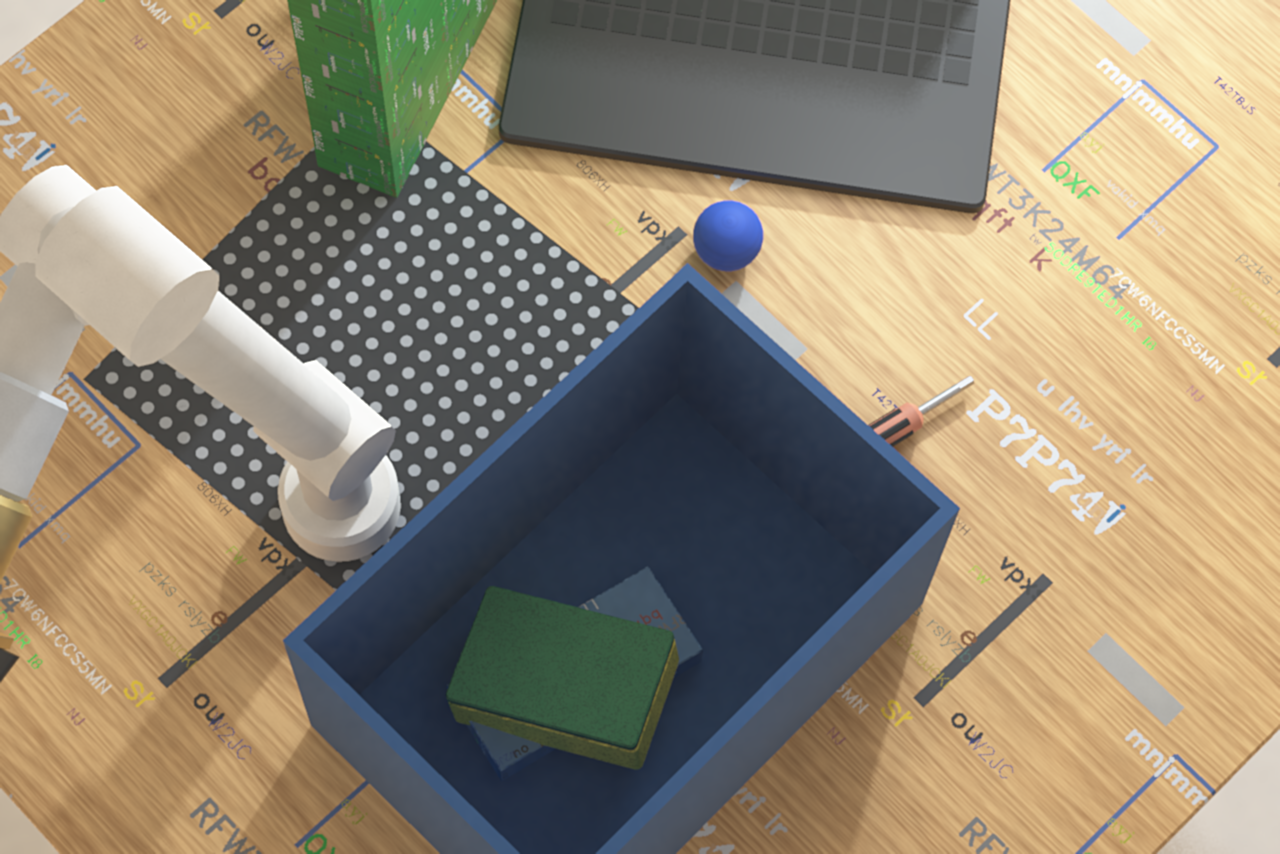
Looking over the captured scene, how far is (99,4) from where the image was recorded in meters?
1.778

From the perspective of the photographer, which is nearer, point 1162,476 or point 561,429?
point 561,429

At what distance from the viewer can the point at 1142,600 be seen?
1654mm

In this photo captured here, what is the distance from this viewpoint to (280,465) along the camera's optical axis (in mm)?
1671

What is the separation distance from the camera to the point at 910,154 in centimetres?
174.0

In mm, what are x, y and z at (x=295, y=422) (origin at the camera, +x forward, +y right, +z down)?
(1435, -175, -2)

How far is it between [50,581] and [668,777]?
1.234 feet

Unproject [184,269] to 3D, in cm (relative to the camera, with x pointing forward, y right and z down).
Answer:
(118.0, -19.0, -6.6)

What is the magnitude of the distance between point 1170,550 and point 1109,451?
70 millimetres

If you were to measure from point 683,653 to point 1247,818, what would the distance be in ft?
3.674

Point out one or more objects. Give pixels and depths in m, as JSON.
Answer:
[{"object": "ball", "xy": [728, 235], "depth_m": 1.686}]

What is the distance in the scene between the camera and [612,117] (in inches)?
68.69

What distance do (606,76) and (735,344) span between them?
0.278m

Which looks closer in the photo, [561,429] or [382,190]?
[561,429]

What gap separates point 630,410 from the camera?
1635 mm

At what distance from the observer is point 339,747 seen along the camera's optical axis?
5.216ft

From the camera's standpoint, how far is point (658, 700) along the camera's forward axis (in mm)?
1574
